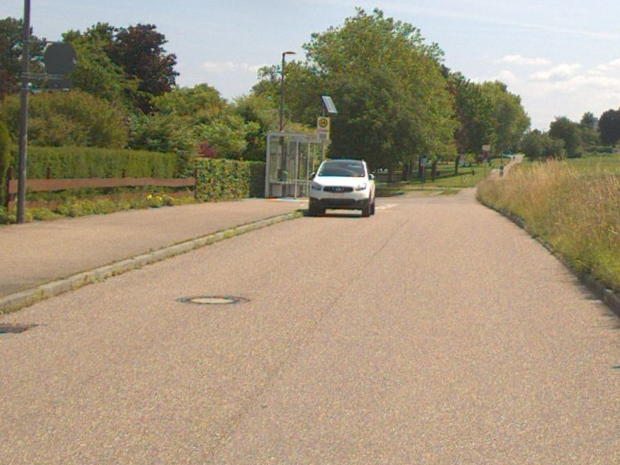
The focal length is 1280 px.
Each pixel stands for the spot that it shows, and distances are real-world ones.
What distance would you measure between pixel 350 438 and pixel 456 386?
5.85 ft

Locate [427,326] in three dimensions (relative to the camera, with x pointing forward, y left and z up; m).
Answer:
(12.00, -1.10, -0.84)

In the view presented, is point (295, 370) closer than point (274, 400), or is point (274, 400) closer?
point (274, 400)

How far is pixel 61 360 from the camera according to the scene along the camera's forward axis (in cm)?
1004

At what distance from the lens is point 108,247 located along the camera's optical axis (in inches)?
786

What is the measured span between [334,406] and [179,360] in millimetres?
2237

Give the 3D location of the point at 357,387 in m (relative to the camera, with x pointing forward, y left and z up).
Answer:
(8.78, -0.32, -1.01)

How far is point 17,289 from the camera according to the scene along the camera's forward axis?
13880 millimetres

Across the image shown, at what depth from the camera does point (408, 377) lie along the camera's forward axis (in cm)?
917

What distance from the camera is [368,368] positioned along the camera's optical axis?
9642 millimetres

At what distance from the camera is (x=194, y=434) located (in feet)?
24.3

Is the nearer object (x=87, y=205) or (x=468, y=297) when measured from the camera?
(x=468, y=297)

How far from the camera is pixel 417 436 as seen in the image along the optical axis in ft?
23.7

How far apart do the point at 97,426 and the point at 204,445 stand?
0.89m

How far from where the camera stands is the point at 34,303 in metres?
13.5

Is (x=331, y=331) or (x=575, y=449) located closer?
(x=575, y=449)

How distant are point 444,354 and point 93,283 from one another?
652 centimetres

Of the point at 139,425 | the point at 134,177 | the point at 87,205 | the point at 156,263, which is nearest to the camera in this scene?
the point at 139,425

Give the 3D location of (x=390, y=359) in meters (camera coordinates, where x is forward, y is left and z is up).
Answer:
(9.96, -0.62, -0.93)

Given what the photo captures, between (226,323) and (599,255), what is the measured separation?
17.0 ft

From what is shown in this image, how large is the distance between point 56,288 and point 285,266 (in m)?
5.00

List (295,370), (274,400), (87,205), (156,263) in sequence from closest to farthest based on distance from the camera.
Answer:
(274,400)
(295,370)
(156,263)
(87,205)

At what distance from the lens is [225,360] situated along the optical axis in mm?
10134
